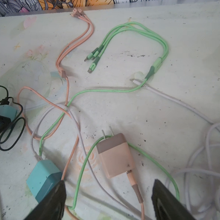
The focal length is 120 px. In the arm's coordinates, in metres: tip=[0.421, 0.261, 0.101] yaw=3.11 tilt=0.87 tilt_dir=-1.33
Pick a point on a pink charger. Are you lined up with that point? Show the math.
Pink charger: at (115, 158)
Going straight down, the gripper lands at: (126, 177)
Gap right in the image ≈ -0.009 m
Gap up in the image ≈ 0.023 m
Image right, in the arm's axes = (cos(yaw), sin(yaw)) = (cos(3.11), sin(3.11)) = (-1.000, 0.032)
Image up, in the arm's axes = (-sin(yaw), cos(yaw)) = (-0.032, -1.000)
Move = gap right × image right + gap up × image up = -0.009 × (-1.000, 0.032) + 0.023 × (-0.032, -1.000) = (0.008, -0.023) m
Goal = tip + move = (0.421, 0.261) + (0.008, -0.023) = (0.429, 0.238) m
Length of the move = √(0.008² + (-0.023)²) = 0.024 m
Lined up (within 0.02 m)? 0.024 ≥ 0.02, so no
